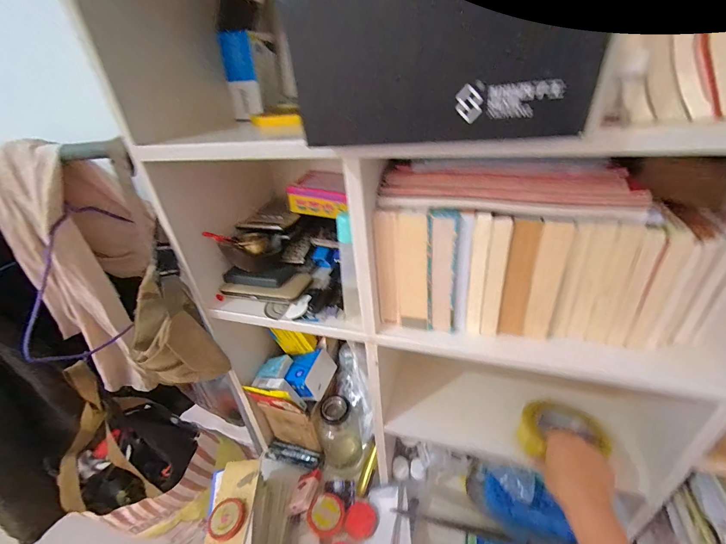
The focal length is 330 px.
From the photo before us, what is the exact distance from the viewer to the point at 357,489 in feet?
2.250

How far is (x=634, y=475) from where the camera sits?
47.9cm

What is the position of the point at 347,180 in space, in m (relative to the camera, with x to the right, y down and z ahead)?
(-0.017, -0.099, 0.356)

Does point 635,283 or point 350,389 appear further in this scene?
point 350,389

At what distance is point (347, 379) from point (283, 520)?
0.971 feet

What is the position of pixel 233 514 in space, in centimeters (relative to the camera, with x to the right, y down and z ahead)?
(-22.9, 42.8, 57.6)

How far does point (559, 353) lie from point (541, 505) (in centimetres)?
34.1

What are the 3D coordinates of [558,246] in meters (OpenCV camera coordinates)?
(0.220, -0.029, 0.368)

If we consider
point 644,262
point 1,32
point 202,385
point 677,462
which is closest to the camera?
point 644,262

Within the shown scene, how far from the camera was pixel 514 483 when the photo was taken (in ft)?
2.014

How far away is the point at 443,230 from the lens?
1.264ft

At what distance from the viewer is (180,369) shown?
0.549 meters

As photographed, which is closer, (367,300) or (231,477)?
(367,300)

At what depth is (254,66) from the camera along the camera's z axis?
521 mm

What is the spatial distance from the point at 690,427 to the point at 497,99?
46.1 centimetres

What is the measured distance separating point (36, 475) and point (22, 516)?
0.294 feet

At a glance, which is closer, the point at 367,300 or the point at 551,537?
the point at 367,300

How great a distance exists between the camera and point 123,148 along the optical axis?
16.78 inches

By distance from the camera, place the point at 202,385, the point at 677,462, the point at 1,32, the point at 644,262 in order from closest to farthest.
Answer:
the point at 644,262 < the point at 677,462 < the point at 1,32 < the point at 202,385

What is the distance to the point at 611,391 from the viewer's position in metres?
0.530

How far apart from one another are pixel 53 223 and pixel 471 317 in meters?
0.712

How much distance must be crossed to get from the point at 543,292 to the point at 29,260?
0.922 m

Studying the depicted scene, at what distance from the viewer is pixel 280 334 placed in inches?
27.89
